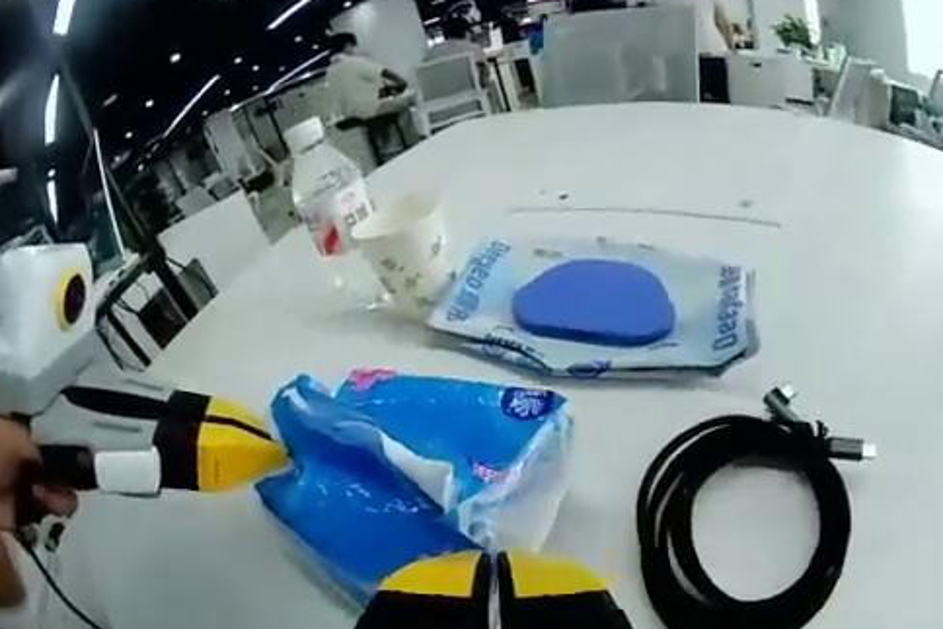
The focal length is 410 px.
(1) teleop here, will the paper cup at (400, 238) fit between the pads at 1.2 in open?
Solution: No
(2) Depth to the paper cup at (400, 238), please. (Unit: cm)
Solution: 27.7 cm
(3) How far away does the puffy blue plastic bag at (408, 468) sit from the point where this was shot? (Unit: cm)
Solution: 14.2 cm
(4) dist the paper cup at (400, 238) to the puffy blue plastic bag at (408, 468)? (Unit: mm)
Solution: 189 mm
